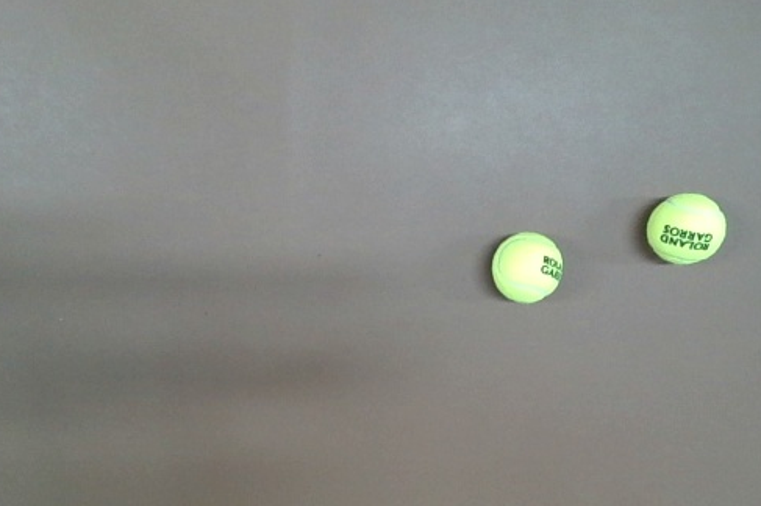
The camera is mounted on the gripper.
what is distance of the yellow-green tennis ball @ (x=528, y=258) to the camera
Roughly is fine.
57 cm
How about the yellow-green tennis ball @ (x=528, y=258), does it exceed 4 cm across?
Yes
